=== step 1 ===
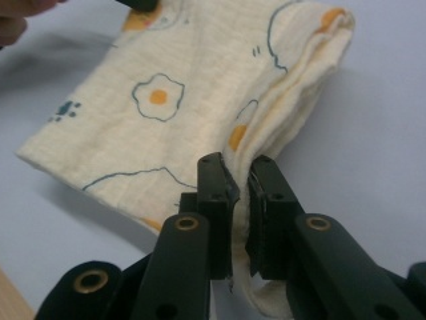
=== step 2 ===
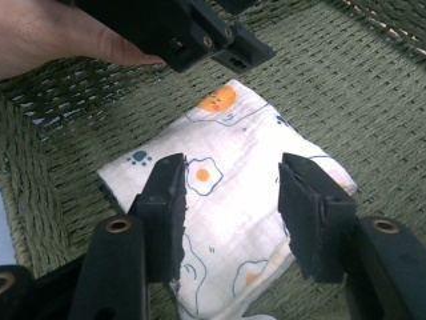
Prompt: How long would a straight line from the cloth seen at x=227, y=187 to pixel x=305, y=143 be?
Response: 0.069 m.

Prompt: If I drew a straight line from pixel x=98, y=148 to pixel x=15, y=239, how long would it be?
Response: 0.119 m.

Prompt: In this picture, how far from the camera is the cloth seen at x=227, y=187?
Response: 0.209 m.

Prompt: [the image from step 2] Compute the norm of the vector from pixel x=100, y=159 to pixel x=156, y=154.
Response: 0.072 m.

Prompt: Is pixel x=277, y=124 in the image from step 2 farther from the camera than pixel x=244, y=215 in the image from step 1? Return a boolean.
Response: True

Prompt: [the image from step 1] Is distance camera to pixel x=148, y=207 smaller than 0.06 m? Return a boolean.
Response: False

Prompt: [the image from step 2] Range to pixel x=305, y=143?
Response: 0.220 m.

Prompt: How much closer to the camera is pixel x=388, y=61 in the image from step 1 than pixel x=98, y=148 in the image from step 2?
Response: 0.091 m.

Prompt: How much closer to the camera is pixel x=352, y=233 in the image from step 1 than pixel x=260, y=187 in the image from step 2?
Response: 0.080 m.

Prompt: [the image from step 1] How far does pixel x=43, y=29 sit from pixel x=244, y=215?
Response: 0.288 m.

